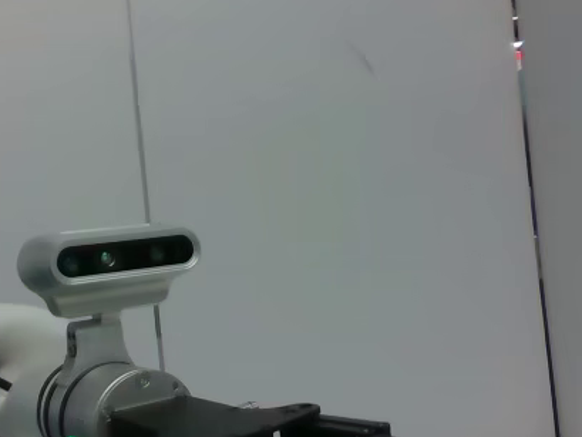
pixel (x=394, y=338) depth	0.96 m.
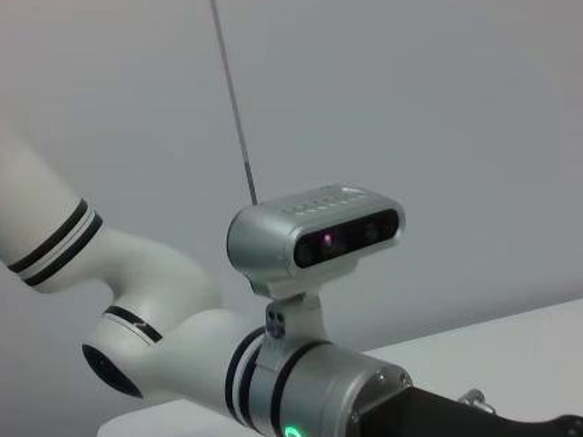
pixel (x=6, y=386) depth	0.87 m.
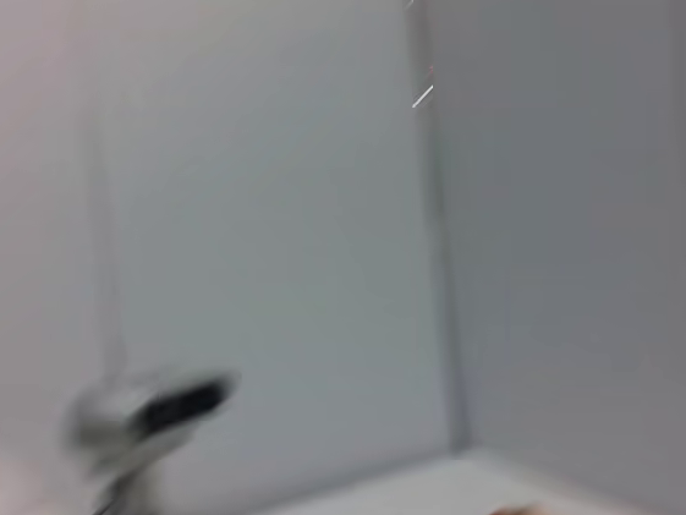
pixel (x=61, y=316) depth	0.85 m.
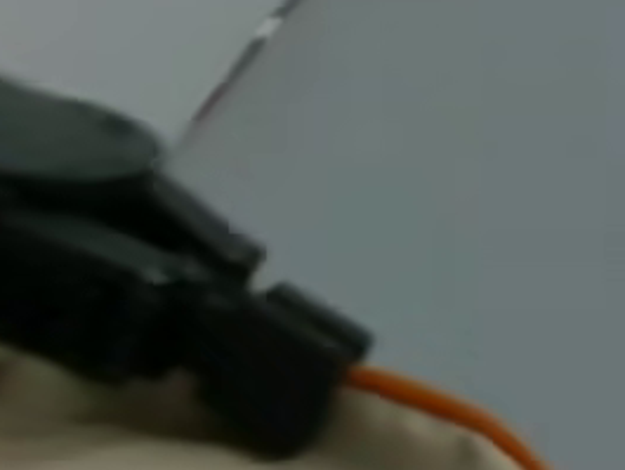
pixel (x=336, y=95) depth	0.86 m.
